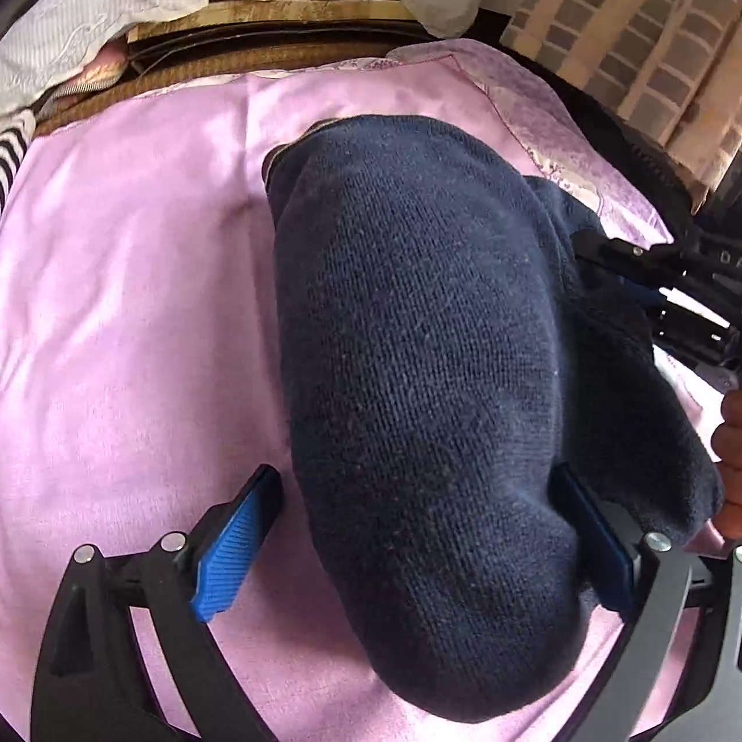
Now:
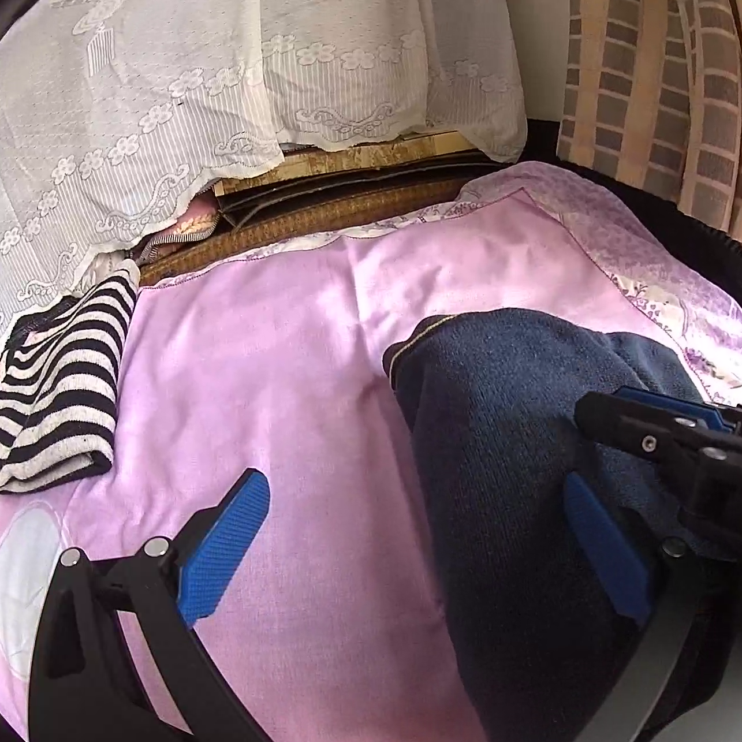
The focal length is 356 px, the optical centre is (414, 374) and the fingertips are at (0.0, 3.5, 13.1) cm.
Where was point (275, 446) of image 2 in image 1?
[130, 268]
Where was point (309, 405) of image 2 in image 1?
[174, 224]
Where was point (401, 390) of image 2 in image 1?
[274, 193]
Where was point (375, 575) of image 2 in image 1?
[217, 408]
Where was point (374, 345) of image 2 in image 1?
[255, 167]
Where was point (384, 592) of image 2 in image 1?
[226, 428]
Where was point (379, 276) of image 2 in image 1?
[276, 108]
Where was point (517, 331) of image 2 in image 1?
[423, 137]
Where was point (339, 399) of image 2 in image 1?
[206, 217]
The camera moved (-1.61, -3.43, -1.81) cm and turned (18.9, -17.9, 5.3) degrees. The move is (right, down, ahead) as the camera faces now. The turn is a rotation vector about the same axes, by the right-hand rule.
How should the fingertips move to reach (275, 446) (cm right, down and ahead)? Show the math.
In image 1: (130, 268)
Lens distortion: too large to triangulate
Estimated depth ≈ 20.4 cm
Right of the camera ≈ -8.6 cm
Down from the camera ≈ 4.5 cm
Offset = (right, down, depth) - fingertips = (-8.6, 4.5, 20.4) - (0.0, 3.5, 13.1) = (-8.6, 1.0, 7.3) cm
Between the fingers? no
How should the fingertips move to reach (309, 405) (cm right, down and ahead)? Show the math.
In image 1: (174, 224)
Lens distortion: too large to triangulate
Estimated depth ≈ 22.7 cm
Right of the camera ≈ -6.9 cm
Down from the camera ≈ 2.0 cm
Offset = (right, down, depth) - fingertips = (-6.9, 2.0, 22.7) - (0.0, 3.5, 13.1) = (-6.9, -1.5, 9.6) cm
Between the fingers? no
